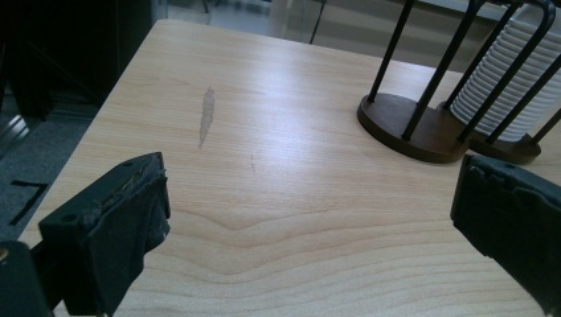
distance from camera to the spot at pixel (x=453, y=20)	153.7 centimeters
depth at the spot at pixel (x=226, y=136)	21.2 centimeters
less depth (the spot at pixel (x=211, y=251) vs the spot at pixel (x=236, y=112))	The spot at pixel (x=211, y=251)
the spot at pixel (x=383, y=160) range from camera	23.4 centimeters
